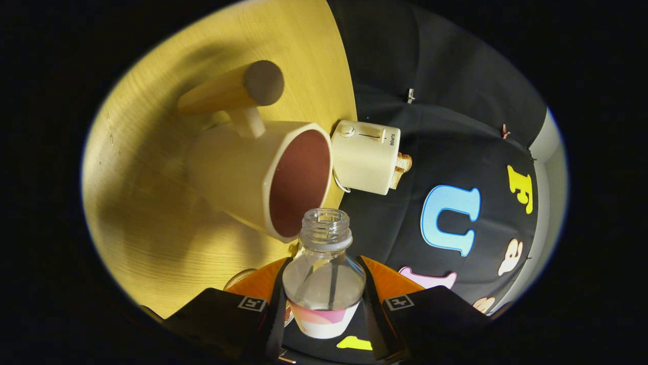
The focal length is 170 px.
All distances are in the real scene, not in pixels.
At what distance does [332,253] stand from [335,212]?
3.0 centimetres

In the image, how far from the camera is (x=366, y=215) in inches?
23.98

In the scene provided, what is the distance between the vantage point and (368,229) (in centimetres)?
58.2

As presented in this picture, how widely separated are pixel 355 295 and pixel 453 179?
29.68 inches

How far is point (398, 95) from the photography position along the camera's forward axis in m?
0.803

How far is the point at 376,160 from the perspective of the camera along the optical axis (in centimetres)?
33.7

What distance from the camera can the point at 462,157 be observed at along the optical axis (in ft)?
2.028

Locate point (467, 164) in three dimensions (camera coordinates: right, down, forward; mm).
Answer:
(701, -111, 594)

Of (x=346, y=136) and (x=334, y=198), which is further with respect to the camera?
(x=334, y=198)

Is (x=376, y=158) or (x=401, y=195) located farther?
(x=401, y=195)

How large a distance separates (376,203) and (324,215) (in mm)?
558

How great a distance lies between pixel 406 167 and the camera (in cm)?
42.3

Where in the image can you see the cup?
(262, 177)

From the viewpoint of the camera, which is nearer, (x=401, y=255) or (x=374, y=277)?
(x=374, y=277)

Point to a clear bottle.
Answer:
(323, 276)

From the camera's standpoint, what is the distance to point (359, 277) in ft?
0.304

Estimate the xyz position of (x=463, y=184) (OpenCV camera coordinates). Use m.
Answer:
(0.622, -0.001, 0.559)

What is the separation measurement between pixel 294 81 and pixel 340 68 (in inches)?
9.10

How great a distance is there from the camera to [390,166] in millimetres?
335
